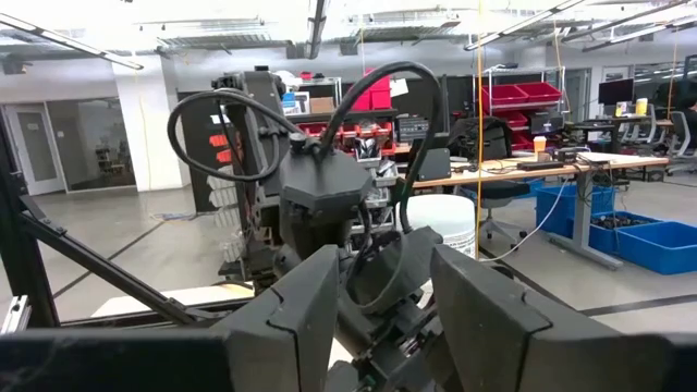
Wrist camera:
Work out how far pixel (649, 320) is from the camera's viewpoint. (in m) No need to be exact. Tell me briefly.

The camera sees pixel (649, 320) at a depth of 1.88 m.

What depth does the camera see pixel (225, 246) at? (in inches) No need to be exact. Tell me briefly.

The camera is separated from pixel (225, 246) by 122 in.

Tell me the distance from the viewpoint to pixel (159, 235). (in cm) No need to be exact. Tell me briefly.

Measured from the camera, pixel (159, 235) is 402 cm away.

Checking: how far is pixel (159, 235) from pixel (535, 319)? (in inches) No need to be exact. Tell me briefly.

A string stretched from pixel (159, 235) to pixel (535, 319) would measure 180 in.

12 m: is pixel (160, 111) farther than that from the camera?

No

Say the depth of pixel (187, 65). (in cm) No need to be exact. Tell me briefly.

The camera is separated from pixel (187, 65) by 527 cm.

